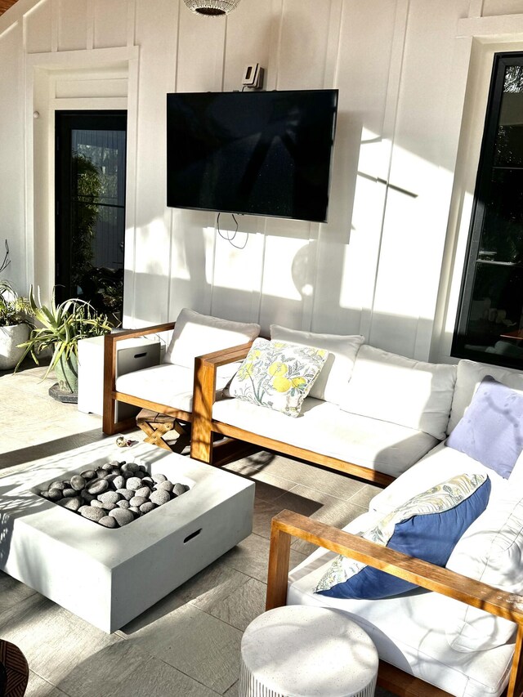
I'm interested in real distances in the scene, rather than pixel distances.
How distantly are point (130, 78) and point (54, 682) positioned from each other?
4336mm

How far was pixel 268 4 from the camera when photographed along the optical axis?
4297 mm

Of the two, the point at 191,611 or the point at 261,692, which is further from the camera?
the point at 191,611

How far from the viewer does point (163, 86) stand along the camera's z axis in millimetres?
4852

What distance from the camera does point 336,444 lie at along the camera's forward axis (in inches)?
135

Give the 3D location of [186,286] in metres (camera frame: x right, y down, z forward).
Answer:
(-0.59, -0.49, 5.04)

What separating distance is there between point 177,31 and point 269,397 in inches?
112

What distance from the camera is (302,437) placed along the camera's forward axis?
3551 millimetres

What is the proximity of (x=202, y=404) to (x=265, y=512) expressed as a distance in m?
0.84

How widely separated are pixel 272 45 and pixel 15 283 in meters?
3.43

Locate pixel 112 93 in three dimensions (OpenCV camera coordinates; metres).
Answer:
(-1.28, -2.18, 5.50)

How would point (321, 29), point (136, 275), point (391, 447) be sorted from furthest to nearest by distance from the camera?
point (136, 275)
point (321, 29)
point (391, 447)

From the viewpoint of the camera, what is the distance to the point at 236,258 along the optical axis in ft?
15.6

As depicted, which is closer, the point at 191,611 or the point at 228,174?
the point at 191,611

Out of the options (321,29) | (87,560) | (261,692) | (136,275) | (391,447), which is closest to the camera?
(261,692)

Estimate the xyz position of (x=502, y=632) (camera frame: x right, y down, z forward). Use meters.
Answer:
(0.68, 0.80, 1.81)

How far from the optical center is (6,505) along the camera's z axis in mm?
2701

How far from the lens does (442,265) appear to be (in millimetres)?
3953

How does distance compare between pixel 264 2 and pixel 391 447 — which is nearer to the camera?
pixel 391 447

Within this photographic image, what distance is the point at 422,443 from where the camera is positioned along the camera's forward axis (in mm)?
3447

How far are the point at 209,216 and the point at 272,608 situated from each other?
3278mm

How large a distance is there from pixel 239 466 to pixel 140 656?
180 centimetres

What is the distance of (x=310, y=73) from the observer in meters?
4.21
